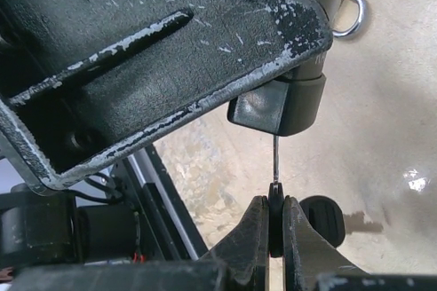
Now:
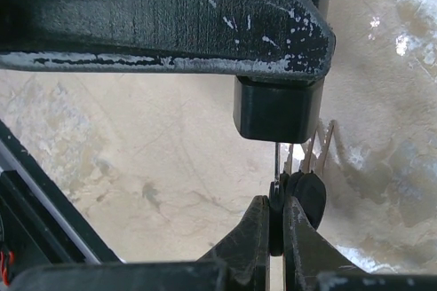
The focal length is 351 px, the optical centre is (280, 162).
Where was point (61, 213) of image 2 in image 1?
[185, 230]
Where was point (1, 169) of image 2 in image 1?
[144, 181]
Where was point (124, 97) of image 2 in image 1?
[255, 140]
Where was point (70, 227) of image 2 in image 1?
[191, 245]
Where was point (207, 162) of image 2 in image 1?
hidden
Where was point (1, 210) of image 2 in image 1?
[140, 218]
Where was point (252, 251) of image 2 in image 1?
on the gripper
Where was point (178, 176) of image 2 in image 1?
hidden
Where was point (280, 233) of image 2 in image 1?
on the gripper
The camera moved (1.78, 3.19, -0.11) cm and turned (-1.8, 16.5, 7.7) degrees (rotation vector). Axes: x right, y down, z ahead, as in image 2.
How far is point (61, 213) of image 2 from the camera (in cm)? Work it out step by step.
In image 1: (185, 230)
Lens distortion: small
Without the rotation = (185, 230) rotated by (1.8, -16.5, -7.7) degrees = (76, 247)
Shift in y = 247 - 213 = 34 px
Pixels from centre = 247 - 162 = 85 px
Depth = (focal length * move down - pixels from centre * move ahead) / shift = (351 * 3.19 - 85 * (-0.11)) / 34 = (1119.69 - (-9.35)) / 34 = 1129.04 / 34 = 33.2 cm
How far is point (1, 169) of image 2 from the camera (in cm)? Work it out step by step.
In image 1: (144, 181)
Lens distortion: too large to triangulate
Depth by eye ≈ 35.7 cm
